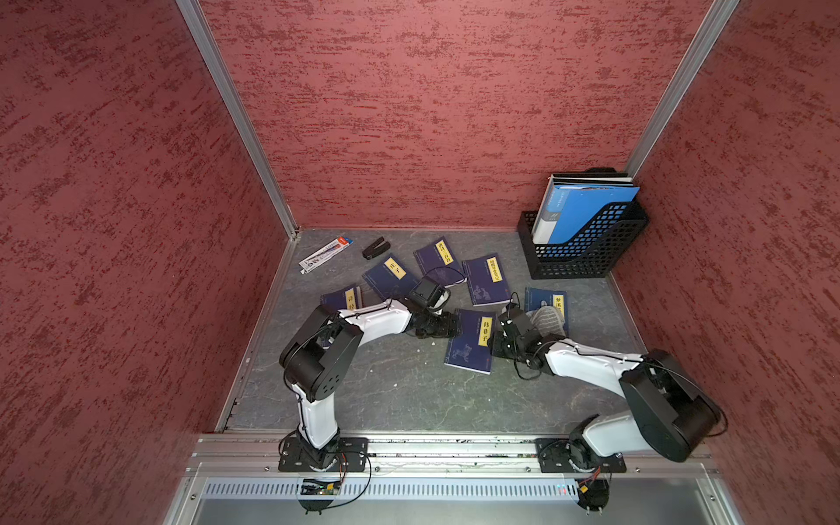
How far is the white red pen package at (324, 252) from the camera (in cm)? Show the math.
Actual size ~ 20.6 cm
Endpoints: (300, 268), (349, 237)
Size in the image = sqrt((349 - 300)**2 + (268 - 237)**2) = 58 px
Focal length ~ 320 px
Distance from the camera = focal length * actual size / size in the image = 320 * 20.6 / 58 = 113.7 cm
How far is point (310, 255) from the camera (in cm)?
113.9
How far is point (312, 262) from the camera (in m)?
1.119
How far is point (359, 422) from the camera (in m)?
0.805
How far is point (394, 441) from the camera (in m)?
0.788
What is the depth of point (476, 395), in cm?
84.8
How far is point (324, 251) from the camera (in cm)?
115.3
